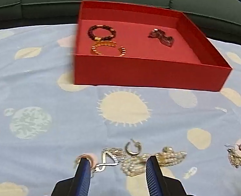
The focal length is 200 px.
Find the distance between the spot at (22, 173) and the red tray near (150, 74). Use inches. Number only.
8.0
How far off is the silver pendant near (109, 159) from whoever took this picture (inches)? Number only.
7.9
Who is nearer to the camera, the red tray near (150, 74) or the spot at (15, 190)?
spot at (15, 190)
